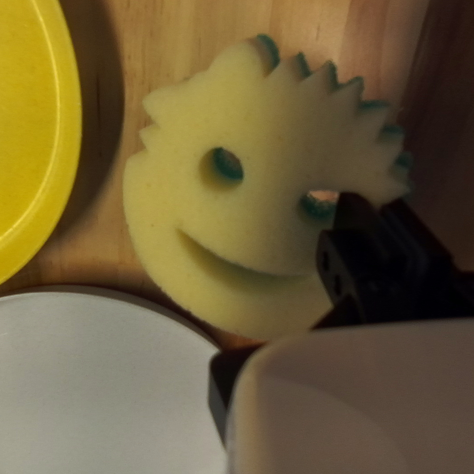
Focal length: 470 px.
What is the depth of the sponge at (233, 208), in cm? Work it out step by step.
Actual size ≈ 9.6 cm
Endpoints: (174, 299), (329, 63)
Apparent size = √((329 − 174)² + (299 − 63)²) = 282 px
Distance = focal length × actual size ÷ apparent size = 470 × 9.6 ÷ 282 = 16.0 cm
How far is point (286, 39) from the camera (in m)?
0.218
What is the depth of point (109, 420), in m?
0.338
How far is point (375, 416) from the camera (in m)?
0.065
